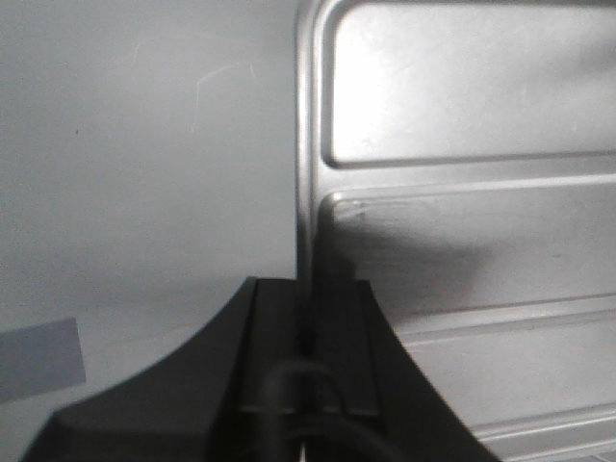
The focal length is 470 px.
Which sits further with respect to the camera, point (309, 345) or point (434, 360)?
point (434, 360)

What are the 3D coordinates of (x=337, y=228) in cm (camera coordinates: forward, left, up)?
(12.4, -1.1, -0.5)

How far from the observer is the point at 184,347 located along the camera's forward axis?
83 millimetres

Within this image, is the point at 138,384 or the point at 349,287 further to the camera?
the point at 349,287

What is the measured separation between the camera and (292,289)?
0.113 m

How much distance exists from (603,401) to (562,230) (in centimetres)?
7.1

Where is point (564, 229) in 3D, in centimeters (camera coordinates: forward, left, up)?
(13.7, -7.7, -0.6)

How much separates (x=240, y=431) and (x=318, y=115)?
0.225 feet

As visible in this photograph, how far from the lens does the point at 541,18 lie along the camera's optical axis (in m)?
0.116

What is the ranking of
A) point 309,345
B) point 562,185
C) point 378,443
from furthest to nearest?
1. point 562,185
2. point 309,345
3. point 378,443

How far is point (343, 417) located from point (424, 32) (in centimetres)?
8.6

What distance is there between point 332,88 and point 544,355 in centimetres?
11.3

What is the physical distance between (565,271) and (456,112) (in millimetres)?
63

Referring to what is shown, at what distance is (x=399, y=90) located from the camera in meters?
0.116

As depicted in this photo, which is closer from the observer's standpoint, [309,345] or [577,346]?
[309,345]

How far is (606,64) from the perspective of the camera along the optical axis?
0.397 ft

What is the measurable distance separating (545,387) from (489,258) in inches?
2.25

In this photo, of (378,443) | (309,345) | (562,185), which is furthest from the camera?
(562,185)

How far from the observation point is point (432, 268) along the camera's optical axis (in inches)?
5.37

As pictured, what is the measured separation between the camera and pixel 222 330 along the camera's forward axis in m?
0.091

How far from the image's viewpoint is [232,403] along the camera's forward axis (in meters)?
0.073

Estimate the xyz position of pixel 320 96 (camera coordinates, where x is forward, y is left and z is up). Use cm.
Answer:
(11.0, -0.5, 2.6)

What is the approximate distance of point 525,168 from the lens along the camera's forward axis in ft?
0.416
